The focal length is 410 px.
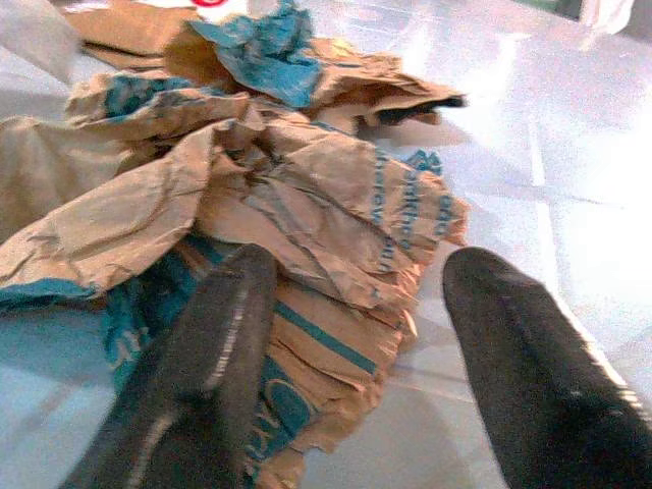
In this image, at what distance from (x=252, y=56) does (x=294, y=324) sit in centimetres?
11.2

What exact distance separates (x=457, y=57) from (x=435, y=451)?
0.29 m

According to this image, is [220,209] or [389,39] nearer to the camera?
[220,209]

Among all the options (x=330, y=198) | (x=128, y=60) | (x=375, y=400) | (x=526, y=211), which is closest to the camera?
(x=375, y=400)

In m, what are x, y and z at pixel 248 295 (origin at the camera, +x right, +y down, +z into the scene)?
(-0.015, 0.011, 0.081)

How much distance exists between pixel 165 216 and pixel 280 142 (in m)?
0.05

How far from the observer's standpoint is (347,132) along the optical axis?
0.16 m

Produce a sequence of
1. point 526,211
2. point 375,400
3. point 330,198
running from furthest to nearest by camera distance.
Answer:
point 526,211 > point 330,198 > point 375,400

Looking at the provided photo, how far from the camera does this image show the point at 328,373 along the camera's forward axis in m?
0.10

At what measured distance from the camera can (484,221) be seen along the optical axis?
5.87 inches

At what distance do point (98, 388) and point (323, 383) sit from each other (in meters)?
0.05

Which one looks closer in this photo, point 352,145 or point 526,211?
point 352,145

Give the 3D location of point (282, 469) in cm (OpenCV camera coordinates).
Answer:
(-0.9, 4.7, 8.5)

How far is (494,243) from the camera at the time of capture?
144 mm

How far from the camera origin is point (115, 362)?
0.09m

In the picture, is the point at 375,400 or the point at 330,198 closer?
the point at 375,400

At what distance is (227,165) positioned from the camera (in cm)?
12.1

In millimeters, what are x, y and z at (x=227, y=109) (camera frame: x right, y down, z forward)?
(-31, -42, 132)

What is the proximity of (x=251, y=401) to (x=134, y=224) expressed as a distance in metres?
0.05

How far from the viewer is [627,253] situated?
147 millimetres

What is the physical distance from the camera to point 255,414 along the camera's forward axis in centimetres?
8.4

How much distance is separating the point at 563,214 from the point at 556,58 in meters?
0.26

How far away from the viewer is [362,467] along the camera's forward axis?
0.09 m
